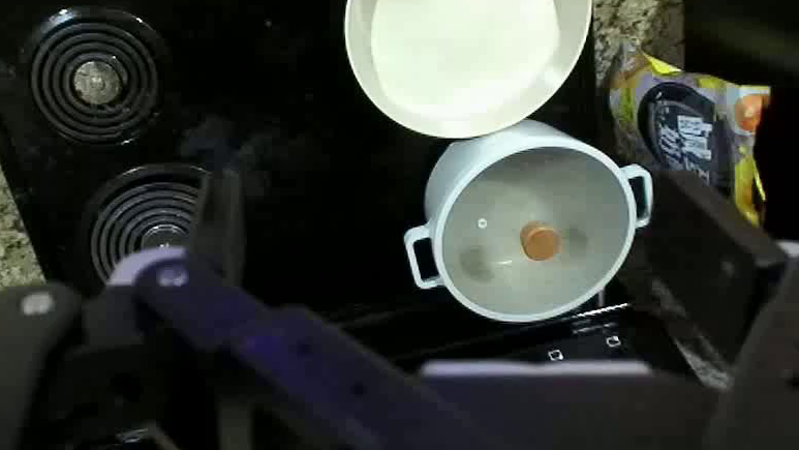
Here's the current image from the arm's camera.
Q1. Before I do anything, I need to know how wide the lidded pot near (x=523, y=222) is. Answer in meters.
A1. 0.259 meters

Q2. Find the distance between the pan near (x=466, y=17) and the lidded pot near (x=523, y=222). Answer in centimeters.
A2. 28.6 centimeters

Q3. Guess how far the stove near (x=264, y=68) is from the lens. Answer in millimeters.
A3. 911 millimeters

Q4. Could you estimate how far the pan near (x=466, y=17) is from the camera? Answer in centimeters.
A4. 95.2 centimeters

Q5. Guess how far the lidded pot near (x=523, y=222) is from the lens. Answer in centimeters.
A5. 101.0 centimeters

